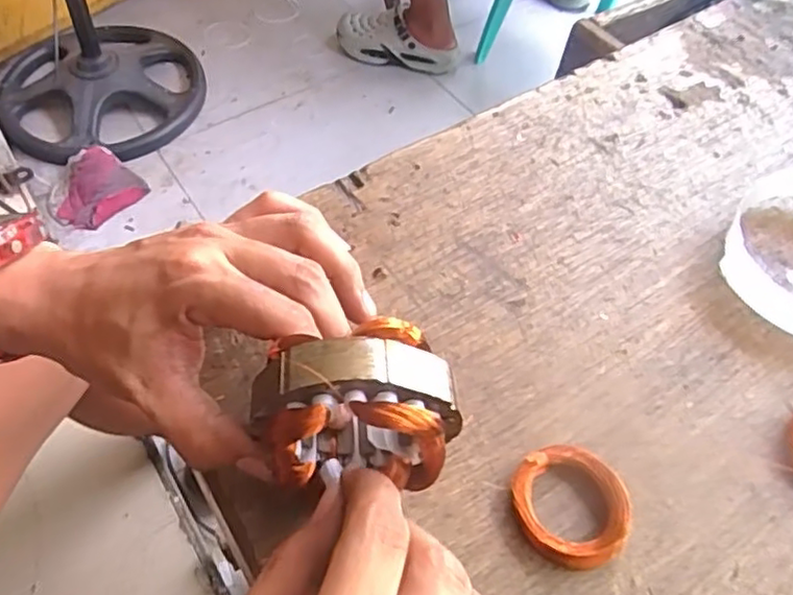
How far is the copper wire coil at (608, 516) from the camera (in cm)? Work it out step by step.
Edges: (570, 445), (570, 570)
Physical span ~ 5.0 cm
Apparent span = 570 - 445 = 125 px
Focal length ~ 660 px
Distance from the camera = focal length * physical span / apparent span = 660 * 5.0 / 125 = 26.4 cm
